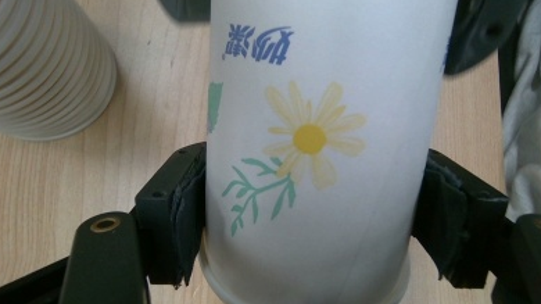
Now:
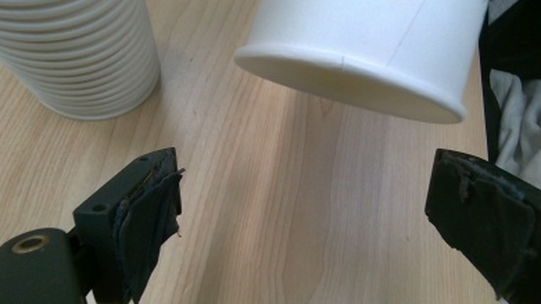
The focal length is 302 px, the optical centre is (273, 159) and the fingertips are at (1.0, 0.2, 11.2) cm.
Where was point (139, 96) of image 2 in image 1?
[101, 102]
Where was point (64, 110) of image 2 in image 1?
[25, 135]
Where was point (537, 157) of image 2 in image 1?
out of view
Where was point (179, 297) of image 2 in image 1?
[190, 300]
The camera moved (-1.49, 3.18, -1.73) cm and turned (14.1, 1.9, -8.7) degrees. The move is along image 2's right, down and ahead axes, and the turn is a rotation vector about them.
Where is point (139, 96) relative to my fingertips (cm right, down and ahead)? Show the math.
Match in image 1: (101, 102)
Lens distortion: small
With the camera's turn undone = (101, 102) rotated by (-14.1, -1.9, 8.7) degrees = (97, 151)
Disparity in y = 151 - 96 = 55 px
Pixels from centre = 151 - 159 = -8 px
Depth = (focal length × move down - pixels from centre × move ahead) / disparity = (302 × 3.18 - (-8) × (-1.73)) / 55 = (960.36 - 13.84) / 55 = 946.52 / 55 = 17.2 cm
Right of the camera = (x - centre x) × depth / focal length = (139 - 273) × 17.2 / 302 = -7.6 cm
Down from the camera = (y - centre y) × depth / focal length = (96 - 159) × 17.2 / 302 = -3.6 cm
Offset = (right, down, depth) - fingertips = (-7.6, -3.6, 17.2) - (1.0, 0.2, 11.2) = (-8.6, -3.8, 6.0) cm
Would the fingertips close on that exact spot? no
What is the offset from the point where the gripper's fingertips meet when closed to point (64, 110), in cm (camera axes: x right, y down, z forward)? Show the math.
Match in image 1: (25, 135)
Lens distortion: small
With the camera's turn undone = (25, 135) rotated by (-14.1, -1.9, 8.7) degrees = (10, 171)
Disparity in y = 171 - 110 = 61 px
Pixels from centre = 171 - 159 = 12 px
Depth = (focal length × move down - pixels from centre × move ahead) / disparity = (302 × 3.18 - 12 × (-1.73)) / 61 = (960.36 - (-20.76)) / 61 = 981.12 / 61 = 16.1 cm
Right of the camera ≈ -11.3 cm
Down from the camera ≈ -2.7 cm
Offset = (right, down, depth) - fingertips = (-11.3, -2.7, 16.1) - (1.0, 0.2, 11.2) = (-12.3, -2.9, 4.9) cm
Would the fingertips close on that exact spot? no
